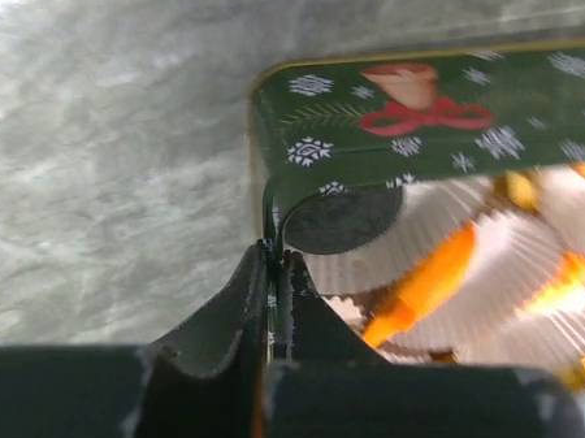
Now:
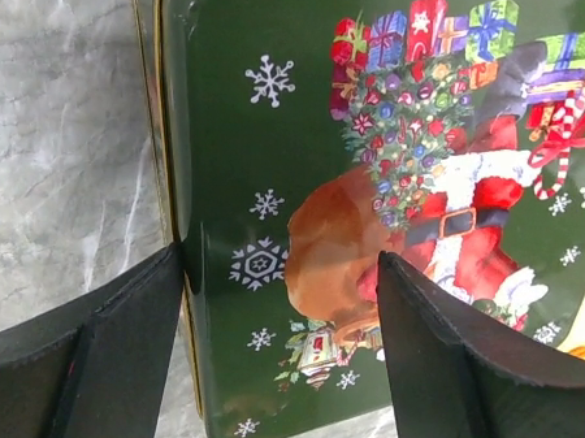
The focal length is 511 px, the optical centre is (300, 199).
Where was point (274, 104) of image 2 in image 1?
moved
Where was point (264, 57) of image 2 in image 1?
moved
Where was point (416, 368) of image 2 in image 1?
on the gripper
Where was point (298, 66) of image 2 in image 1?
moved
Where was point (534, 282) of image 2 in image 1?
out of view
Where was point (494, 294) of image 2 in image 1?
out of view
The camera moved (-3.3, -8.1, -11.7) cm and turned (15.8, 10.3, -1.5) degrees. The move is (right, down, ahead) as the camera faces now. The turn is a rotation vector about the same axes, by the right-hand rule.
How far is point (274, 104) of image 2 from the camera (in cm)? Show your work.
In image 1: it moved, so can't triangulate
Depth by eye ≈ 12.0 cm
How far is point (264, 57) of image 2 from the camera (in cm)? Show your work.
In image 1: it moved, so can't triangulate
Depth by eye ≈ 11.3 cm
